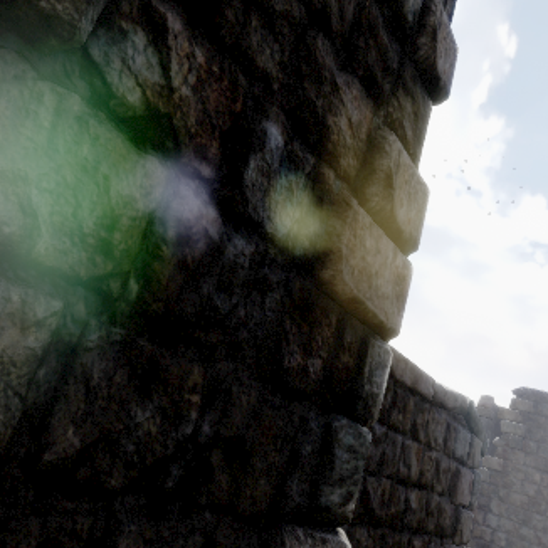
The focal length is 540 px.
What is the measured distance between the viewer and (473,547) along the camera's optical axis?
60.5 feet

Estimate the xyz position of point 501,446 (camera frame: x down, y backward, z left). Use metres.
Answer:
(5.56, -19.03, -7.47)

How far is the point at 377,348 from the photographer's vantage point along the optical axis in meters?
2.35

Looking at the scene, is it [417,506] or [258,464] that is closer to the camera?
[258,464]

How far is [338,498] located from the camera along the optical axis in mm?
2199

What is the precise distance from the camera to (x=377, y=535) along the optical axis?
524 centimetres

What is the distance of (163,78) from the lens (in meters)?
1.34

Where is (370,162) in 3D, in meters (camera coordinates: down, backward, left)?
(-0.48, -2.25, -0.40)

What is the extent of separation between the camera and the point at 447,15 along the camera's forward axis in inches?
113

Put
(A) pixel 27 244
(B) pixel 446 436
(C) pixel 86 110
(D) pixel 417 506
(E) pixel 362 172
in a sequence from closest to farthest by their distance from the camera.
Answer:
(A) pixel 27 244, (C) pixel 86 110, (E) pixel 362 172, (D) pixel 417 506, (B) pixel 446 436

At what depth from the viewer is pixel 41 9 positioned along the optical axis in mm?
989

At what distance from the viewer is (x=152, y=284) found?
4.55 feet

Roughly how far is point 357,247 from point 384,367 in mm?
592

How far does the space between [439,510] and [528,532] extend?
13.8m

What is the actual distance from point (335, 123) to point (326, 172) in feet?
0.65

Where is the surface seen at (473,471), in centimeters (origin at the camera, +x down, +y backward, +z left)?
(248, -741, -253)

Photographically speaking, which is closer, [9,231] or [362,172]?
[9,231]

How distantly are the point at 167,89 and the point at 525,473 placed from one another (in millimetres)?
20149

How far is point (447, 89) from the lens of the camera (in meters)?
2.80

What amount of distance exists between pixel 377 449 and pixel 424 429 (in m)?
1.10

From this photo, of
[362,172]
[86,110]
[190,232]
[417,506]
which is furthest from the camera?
[417,506]

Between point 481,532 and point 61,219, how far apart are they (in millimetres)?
20354

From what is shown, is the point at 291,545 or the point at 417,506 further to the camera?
the point at 417,506
